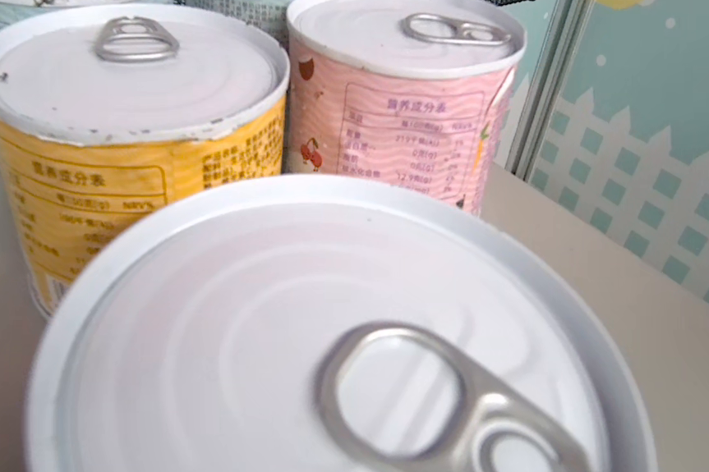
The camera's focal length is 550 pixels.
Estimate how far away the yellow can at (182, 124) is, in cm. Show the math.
Physical span ≈ 6.6 cm
Edges: (2, 176), (285, 95)
Span in pixels = √((285 − 2)² + (176 − 95)²) = 294 px
Depth = focal length × physical span ÷ span in pixels = 550 × 6.6 ÷ 294 = 12.3 cm
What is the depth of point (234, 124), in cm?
11.8
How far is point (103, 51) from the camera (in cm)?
14.0
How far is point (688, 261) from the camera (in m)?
0.76
